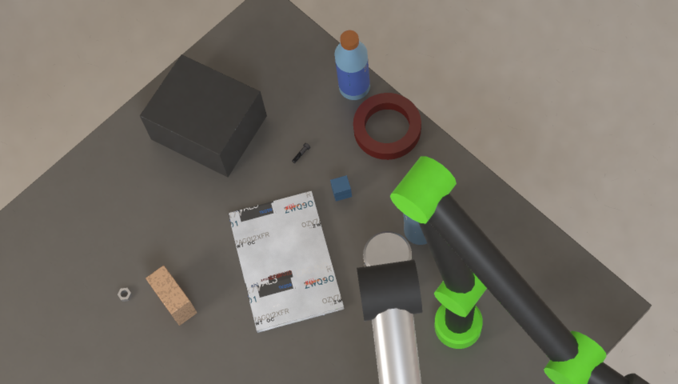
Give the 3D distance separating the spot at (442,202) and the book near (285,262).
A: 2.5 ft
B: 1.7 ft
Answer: B
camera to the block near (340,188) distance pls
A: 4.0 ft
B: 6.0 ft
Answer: B
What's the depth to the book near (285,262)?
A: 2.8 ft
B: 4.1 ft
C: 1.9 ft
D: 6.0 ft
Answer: D
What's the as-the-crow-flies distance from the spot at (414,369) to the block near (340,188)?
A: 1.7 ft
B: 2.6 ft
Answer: B
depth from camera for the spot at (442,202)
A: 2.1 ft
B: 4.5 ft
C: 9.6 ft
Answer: B
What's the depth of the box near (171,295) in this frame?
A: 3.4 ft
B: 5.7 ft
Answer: B
